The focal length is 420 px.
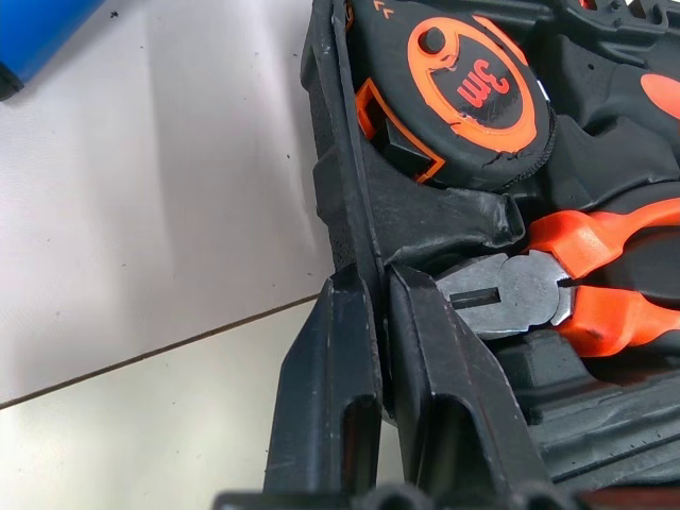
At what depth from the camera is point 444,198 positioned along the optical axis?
111 mm

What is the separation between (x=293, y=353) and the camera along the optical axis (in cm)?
6.9

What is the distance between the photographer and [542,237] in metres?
0.113

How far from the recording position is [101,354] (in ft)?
0.373

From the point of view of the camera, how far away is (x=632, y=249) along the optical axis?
11.6cm

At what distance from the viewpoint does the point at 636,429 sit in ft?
0.304

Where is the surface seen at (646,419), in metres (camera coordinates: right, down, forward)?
(0.069, 0.036, 0.093)

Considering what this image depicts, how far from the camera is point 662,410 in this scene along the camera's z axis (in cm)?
9.4

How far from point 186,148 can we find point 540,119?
108 millimetres

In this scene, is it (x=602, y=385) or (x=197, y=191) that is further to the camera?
(x=197, y=191)

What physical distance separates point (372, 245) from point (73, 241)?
86 mm

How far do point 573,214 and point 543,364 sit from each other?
42 mm

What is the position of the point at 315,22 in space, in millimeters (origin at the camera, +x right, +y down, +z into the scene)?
(-7, -62, 110)

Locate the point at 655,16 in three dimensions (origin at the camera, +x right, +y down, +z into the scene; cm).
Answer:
(12.5, -9.6, 16.6)

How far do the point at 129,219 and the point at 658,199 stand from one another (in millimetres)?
158

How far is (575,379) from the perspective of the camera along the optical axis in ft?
0.315

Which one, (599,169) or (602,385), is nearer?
(602,385)

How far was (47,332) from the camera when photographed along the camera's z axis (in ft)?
0.365

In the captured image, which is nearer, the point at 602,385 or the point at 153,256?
the point at 602,385

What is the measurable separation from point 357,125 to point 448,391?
0.211ft

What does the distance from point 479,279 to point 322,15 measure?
79mm
